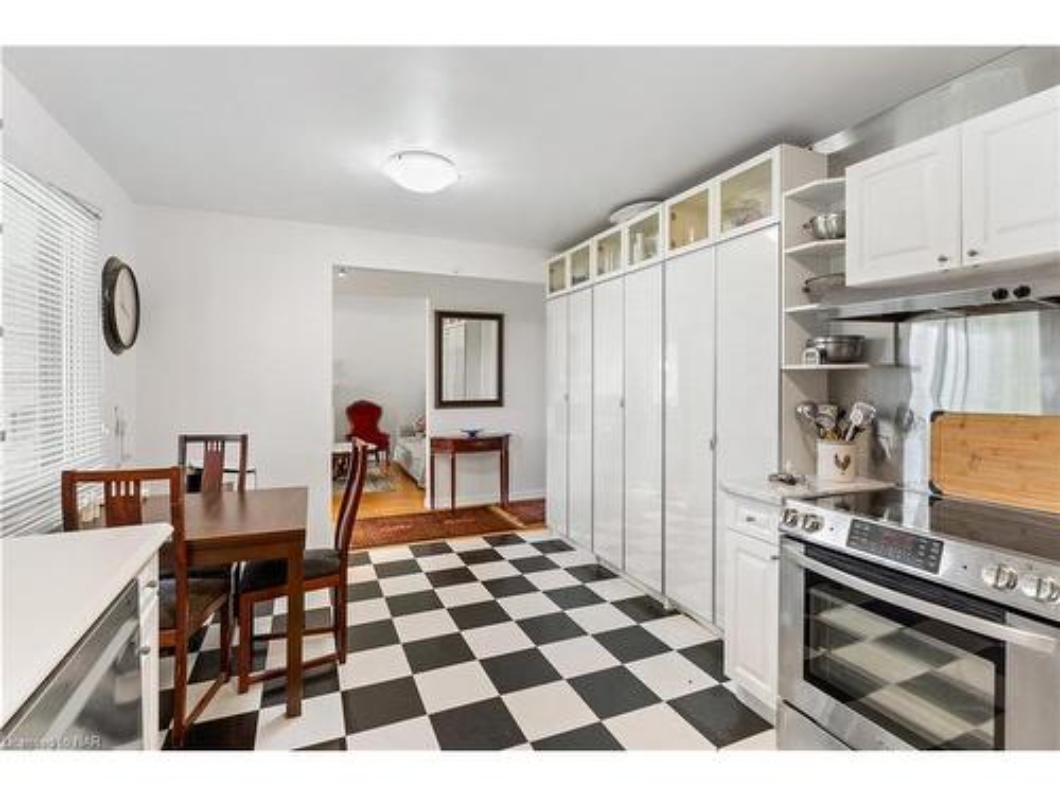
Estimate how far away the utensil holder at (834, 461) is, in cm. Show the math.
Edge pixels: (836, 440), (836, 483)
Real size ≈ 17.8 cm
Size in pixels = 483 - 440 = 43 px
Focal length ≈ 510 px
Depth = focal length * real size / size in pixels = 510 * 17.8 / 43 = 211.1 cm
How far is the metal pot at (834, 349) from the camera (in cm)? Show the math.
Edge pixels: (804, 350), (864, 349)
Real size ≈ 24.4 cm
Size in pixels = sqrt((864 - 804)^2 + (350 - 349)^2) = 60 px
Depth = focal length * real size / size in pixels = 510 * 24.4 / 60 = 207.4 cm
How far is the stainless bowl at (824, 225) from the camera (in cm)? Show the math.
Edge pixels: (802, 225), (845, 225)
Real size ≈ 17.3 cm
Size in pixels = 845 - 802 = 43 px
Depth = focal length * real size / size in pixels = 510 * 17.3 / 43 = 205.2 cm
